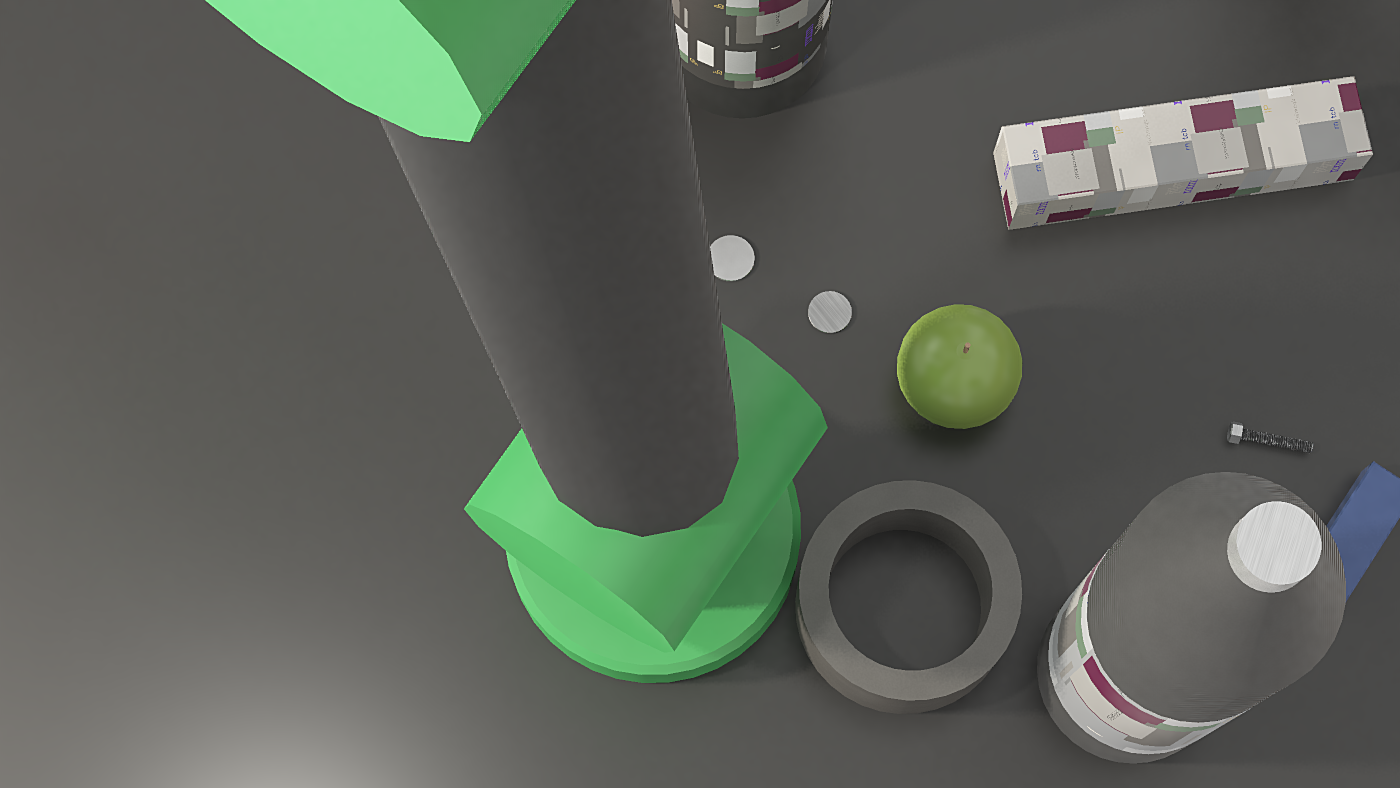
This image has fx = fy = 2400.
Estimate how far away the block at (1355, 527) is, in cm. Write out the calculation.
Actual size ≈ 2.6 cm
Edge pixels: (1334, 514), (1381, 544)
Size in pixels = √((1381 − 1334)² + (544 − 514)²) = 56 px
Depth = focal length × actual size ÷ size in pixels = 2400 × 2.6 ÷ 56 = 111.4 cm
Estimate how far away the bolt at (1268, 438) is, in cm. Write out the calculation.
Actual size ≈ 4.2 cm
Edge pixels: (1228, 431), (1312, 447)
Size in pixels = √((1312 − 1228)² + (447 − 431)²) = 86 px
Depth = focal length × actual size ÷ size in pixels = 2400 × 4.2 ÷ 86 = 117.2 cm
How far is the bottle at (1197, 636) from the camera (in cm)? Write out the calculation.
Actual size ≈ 8.8 cm
Edge pixels: (1130, 524), (1243, 712)
Size in pixels = √((1243 − 1130)² + (712 − 524)²) = 219 px
Depth = focal length × actual size ÷ size in pixels = 2400 × 8.8 ÷ 219 = 96.4 cm
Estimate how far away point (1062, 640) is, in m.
1.068
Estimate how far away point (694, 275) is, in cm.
74.6
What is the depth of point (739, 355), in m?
0.977
